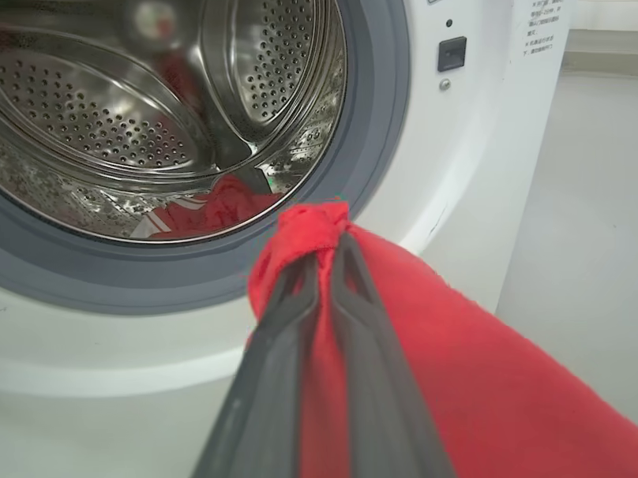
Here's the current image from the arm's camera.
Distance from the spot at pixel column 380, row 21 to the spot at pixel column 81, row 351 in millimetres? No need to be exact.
about 348 millimeters
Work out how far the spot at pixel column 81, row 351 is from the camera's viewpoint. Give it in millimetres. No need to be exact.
about 335 millimeters
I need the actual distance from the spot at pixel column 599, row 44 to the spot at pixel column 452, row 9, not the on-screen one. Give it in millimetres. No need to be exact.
about 1568 millimeters
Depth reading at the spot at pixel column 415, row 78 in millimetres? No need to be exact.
about 283 millimeters
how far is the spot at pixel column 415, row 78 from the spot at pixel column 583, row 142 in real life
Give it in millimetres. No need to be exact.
about 965 millimeters
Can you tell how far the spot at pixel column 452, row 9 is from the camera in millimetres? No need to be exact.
about 258 millimeters
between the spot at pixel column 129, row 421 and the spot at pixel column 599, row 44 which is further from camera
the spot at pixel column 599, row 44
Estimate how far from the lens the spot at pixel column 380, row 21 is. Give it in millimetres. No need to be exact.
about 246 millimeters
